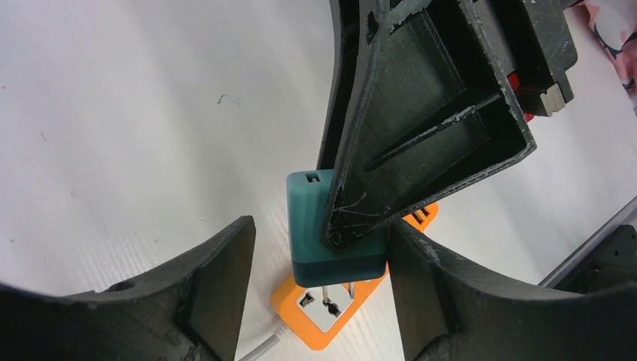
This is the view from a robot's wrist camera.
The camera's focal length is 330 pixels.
Q: Is the surface at x=513, y=34 more in the foreground than the surface at x=596, y=171?
A: Yes.
Q: Find the real distance, not the image one, between the surface at x=464, y=299 and the surface at x=513, y=34. [cm] Number only.
A: 8.4
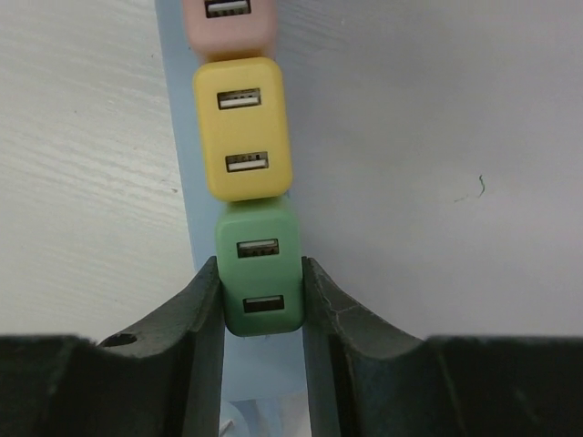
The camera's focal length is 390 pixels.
Q: Is the surface at x=59, y=41 more in the foreground than the surface at x=228, y=170?
A: No.
Q: Find the real distance, not the image one, between the surface at x=228, y=170 and the surface at x=162, y=116. [cm] Number only.
A: 8.5
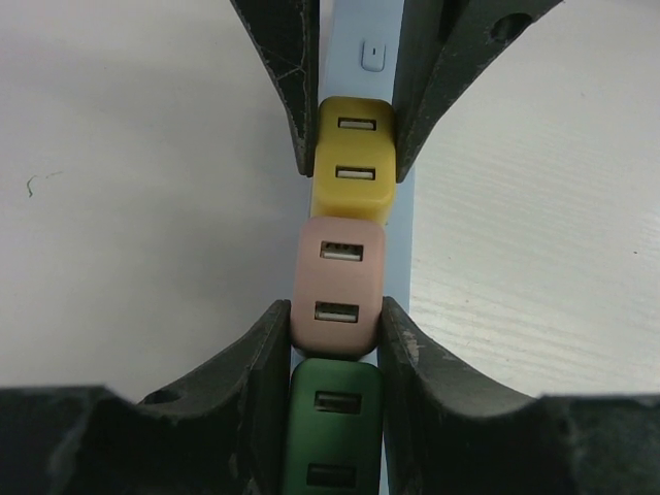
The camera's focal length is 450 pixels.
Q: Is the surface at x=252, y=463 more in the foreground than the surface at x=421, y=269?
A: Yes.
Q: Find the real distance, not the image one, between the surface at x=252, y=463 and the surface at x=141, y=296. [cm] Number only.
A: 15.2
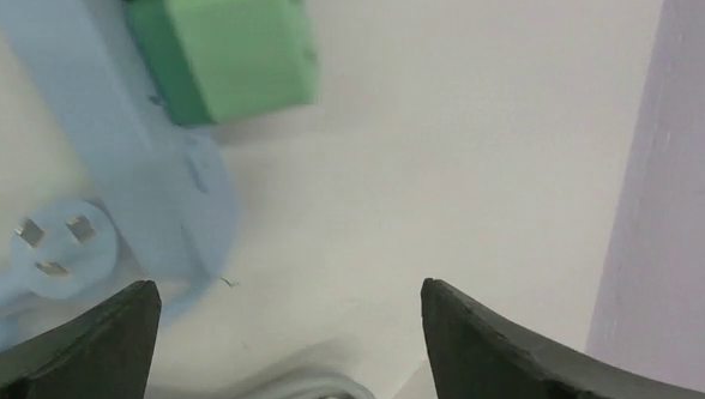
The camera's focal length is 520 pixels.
Q: Is the surface at x=530, y=285 more in the foreground than the surface at x=335, y=17?
A: No.
Q: Find the real distance, not the image one, between the surface at x=538, y=373 and the surface at x=530, y=285. [cm] Number only.
A: 36.7
